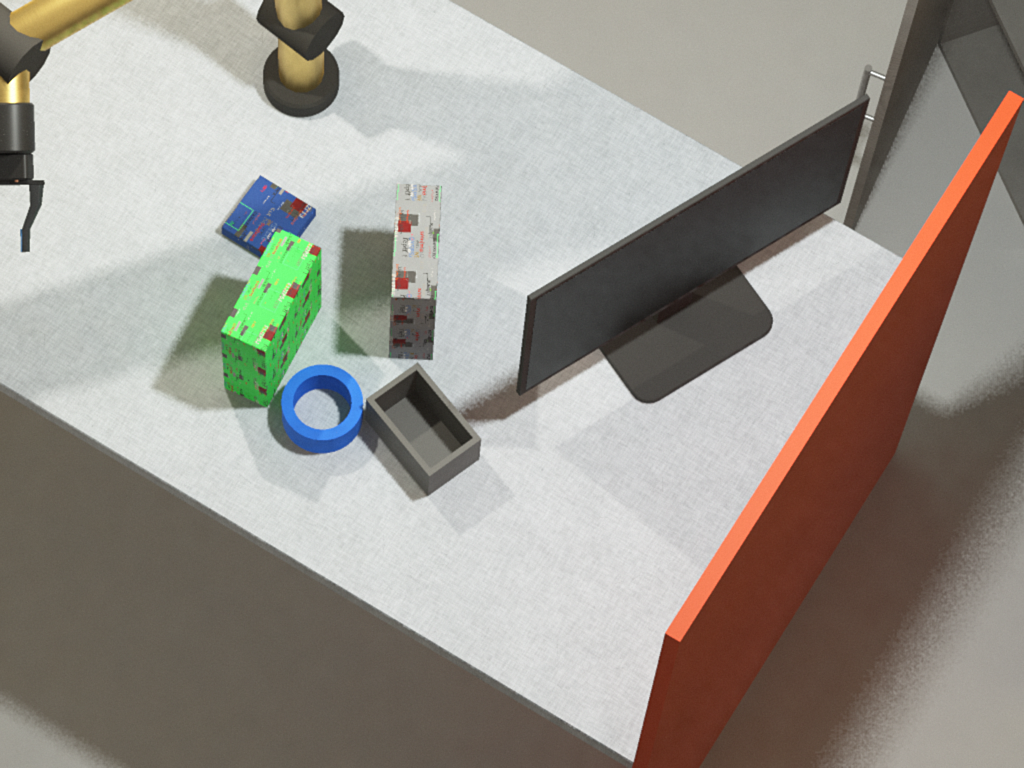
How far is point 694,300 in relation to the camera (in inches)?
210.75

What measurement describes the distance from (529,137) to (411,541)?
59.9 cm

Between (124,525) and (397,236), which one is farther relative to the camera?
(124,525)

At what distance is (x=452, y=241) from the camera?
5.381 metres

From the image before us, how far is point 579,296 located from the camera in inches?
197.78

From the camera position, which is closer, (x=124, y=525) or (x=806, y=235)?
(x=806, y=235)

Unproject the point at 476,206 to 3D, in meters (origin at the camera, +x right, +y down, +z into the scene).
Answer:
(-0.047, -0.237, 5.402)

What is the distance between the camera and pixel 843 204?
241.43 inches

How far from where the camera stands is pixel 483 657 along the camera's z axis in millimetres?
5166

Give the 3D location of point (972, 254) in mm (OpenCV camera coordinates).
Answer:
(695, -195, 6110)

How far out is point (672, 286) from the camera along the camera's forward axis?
521.2cm

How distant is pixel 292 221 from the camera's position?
5.356 m

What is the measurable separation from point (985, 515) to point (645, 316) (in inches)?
36.22

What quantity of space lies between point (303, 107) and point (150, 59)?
0.226 m

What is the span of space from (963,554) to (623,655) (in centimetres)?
92.1

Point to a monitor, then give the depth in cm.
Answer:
[688,271], 519.9 cm

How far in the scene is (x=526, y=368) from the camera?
5140mm
